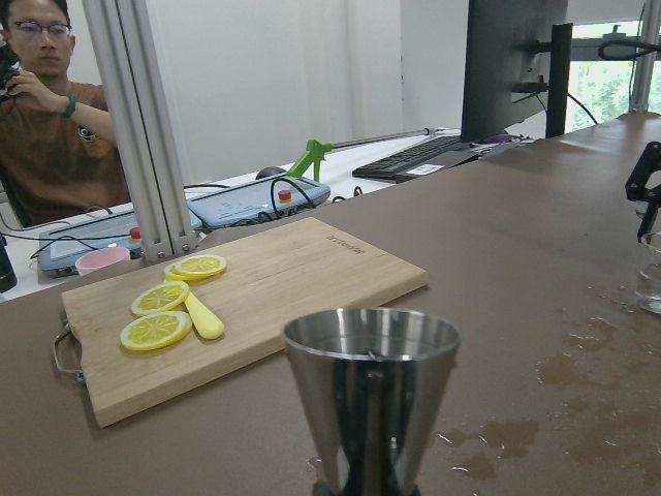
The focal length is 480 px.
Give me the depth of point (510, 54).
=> roughly 1.004 meters
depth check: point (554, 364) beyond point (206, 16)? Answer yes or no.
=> no
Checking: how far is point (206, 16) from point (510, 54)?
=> roughly 1.929 meters
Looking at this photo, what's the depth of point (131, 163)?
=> roughly 0.576 meters
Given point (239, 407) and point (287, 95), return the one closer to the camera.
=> point (239, 407)
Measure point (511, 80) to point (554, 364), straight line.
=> roughly 0.832 meters
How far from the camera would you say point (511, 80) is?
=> roughly 1.039 meters
